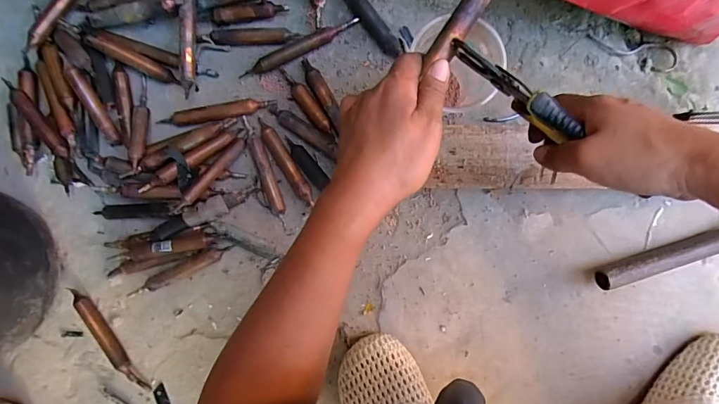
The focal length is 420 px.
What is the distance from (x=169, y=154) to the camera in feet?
1.59

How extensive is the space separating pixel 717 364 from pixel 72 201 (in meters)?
0.80

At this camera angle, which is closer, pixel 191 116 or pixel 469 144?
pixel 469 144

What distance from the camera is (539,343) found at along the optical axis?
51.9 centimetres

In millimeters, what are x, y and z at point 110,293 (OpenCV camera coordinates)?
(-322, 118, 540)

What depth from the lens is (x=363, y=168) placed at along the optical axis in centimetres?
27.8

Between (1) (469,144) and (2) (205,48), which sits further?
(2) (205,48)

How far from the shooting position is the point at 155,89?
530 millimetres

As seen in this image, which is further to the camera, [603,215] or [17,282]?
[603,215]

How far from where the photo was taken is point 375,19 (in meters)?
0.50

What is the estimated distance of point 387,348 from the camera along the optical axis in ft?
1.62

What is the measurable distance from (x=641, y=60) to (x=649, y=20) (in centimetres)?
6.5

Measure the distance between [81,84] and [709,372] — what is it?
0.80m

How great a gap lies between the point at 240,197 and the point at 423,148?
1.012 ft

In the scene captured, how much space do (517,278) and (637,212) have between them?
0.540 feet

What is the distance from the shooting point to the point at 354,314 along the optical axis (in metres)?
0.54

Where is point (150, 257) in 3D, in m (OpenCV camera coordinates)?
(-0.258, 0.069, 0.517)

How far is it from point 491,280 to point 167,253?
399 mm

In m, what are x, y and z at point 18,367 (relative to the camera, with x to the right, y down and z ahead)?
(-0.455, 0.221, 0.558)

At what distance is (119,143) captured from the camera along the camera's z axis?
520mm

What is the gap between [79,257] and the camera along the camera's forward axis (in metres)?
0.54
